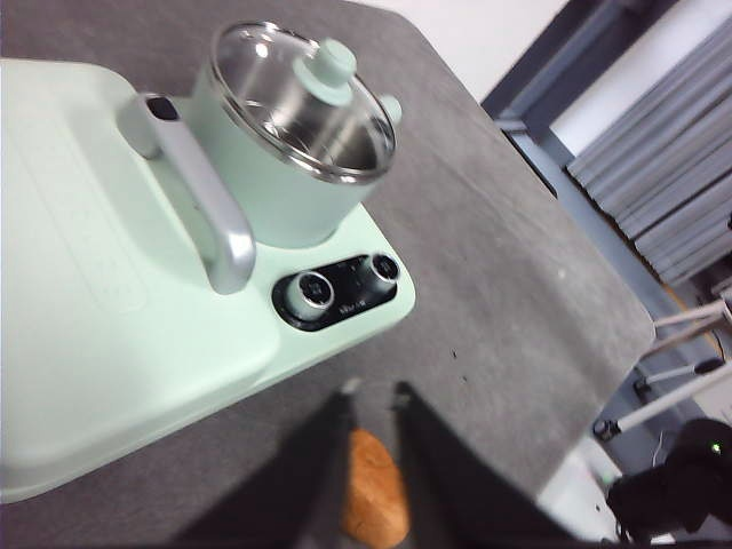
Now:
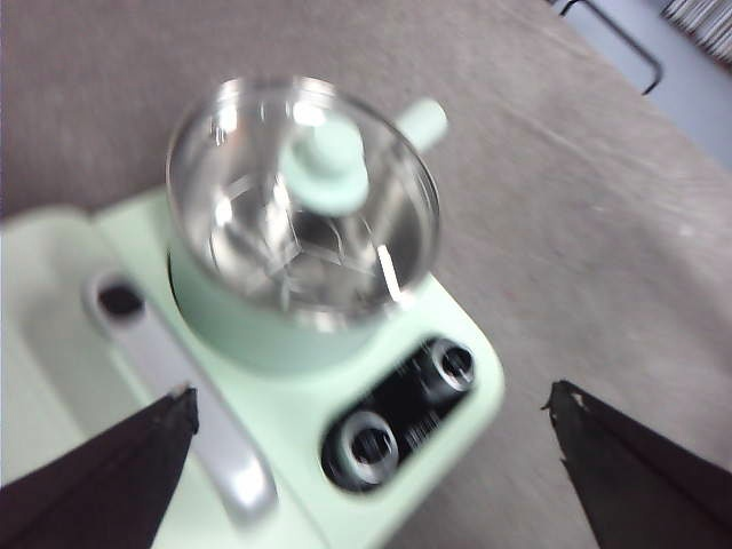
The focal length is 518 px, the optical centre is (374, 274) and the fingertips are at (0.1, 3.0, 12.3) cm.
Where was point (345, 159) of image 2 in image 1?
[342, 68]
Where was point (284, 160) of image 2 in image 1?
[296, 67]
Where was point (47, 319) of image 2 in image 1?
[89, 120]
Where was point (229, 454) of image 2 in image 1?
[229, 219]
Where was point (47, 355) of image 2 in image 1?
[86, 141]
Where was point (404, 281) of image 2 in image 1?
[362, 169]
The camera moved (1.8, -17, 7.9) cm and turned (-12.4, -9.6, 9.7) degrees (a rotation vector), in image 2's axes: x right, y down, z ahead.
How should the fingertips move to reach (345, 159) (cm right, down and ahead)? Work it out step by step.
Match in image 1: (342, 68)
Lens distortion: small
Corrected for the turn = (342, 68) rotated by (12.4, 9.6, -9.7) degrees = (382, -73)
Shift in y = -73 - 159 = -232 px
Pixels from centre = -73 - 274 = -347 px
Depth = (focal length * move down - pixels from centre * move ahead) / shift = (518 * (-17) - (-347) * 7.9) / (-232) = (-8806 - (-2741.3)) / (-232) = -6064.7 / (-232) = 26.1 cm
Right of the camera = (x - centre x) * depth / focal length = (345 - 374) * 26.1 / 518 = -1.5 cm
Down from the camera = (y - centre y) * depth / focal length = (159 - 274) * 26.1 / 518 = -5.8 cm
Offset = (right, down, depth) - fingertips = (-1.5, -5.8, 26.1) - (0.1, 3.0, 12.3) = (-1.6, -8.8, 13.8) cm
Between the fingers? no
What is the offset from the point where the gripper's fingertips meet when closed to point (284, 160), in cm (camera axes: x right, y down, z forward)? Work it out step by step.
Match in image 1: (296, 67)
Lens distortion: small
Corrected for the turn = (296, 67) rotated by (12.4, 9.6, -9.7) degrees = (332, -61)
Shift in y = -61 - 160 = -221 px
Pixels from centre = -61 - 274 = -335 px
Depth = (focal length * move down - pixels from centre * move ahead) / shift = (518 * (-17) - (-335) * 7.9) / (-221) = (-8806 - (-2646.5)) / (-221) = -6159.5 / (-221) = 27.9 cm
Right of the camera = (x - centre x) * depth / focal length = (284 - 374) * 27.9 / 518 = -4.8 cm
Down from the camera = (y - centre y) * depth / focal length = (160 - 274) * 27.9 / 518 = -6.1 cm
Offset = (right, down, depth) - fingertips = (-4.8, -6.1, 27.9) - (0.1, 3.0, 12.3) = (-4.9, -9.1, 15.6) cm
Between the fingers? no
